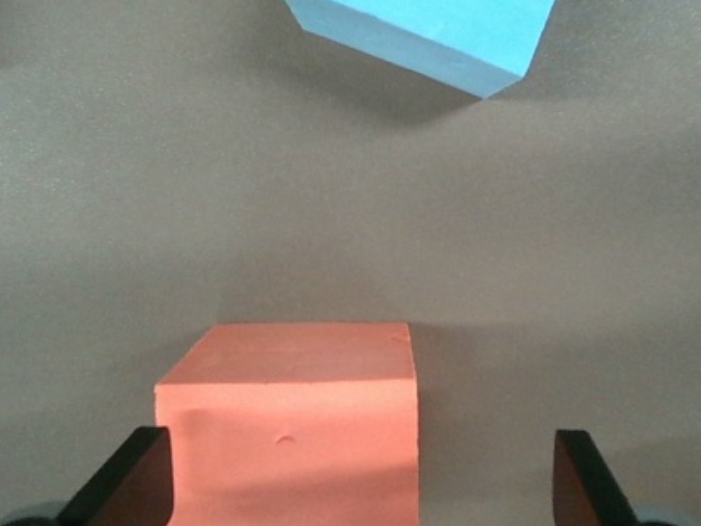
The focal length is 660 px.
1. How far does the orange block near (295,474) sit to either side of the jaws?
Left: 1.5 centimetres
